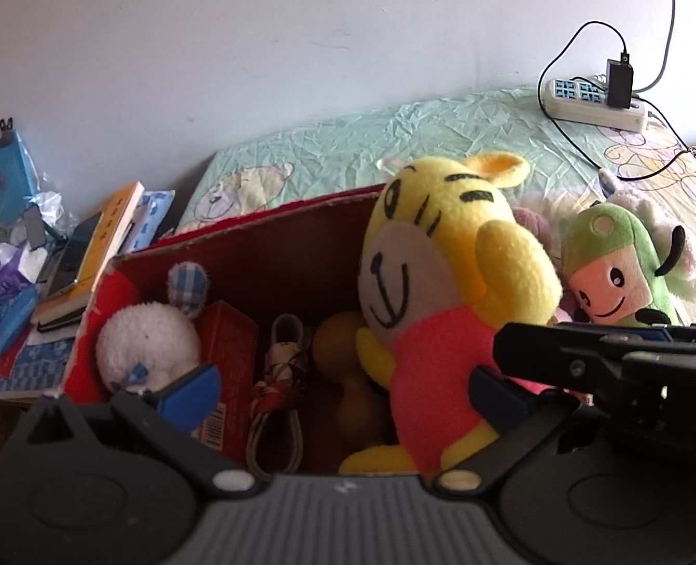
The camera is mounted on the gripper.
- How far away from the viewer does the spot at pixel [311, 64] sit? No need to be exact. Say it as you would aloud.
- Fifty-four centimetres
- How far is the spot at pixel [311, 64] away from the spot at pixel [533, 77]? No need to be exact. Say it as you would aloud.
- Thirty-eight centimetres
- Tell me the distance from the viewpoint to the spot at pixel [284, 31]. No need to be exact. Say it as you would aloud.
- Fifty centimetres
- Which is at a greater distance from the camera, the spot at pixel [533, 77] or the spot at pixel [131, 435]?
- The spot at pixel [533, 77]
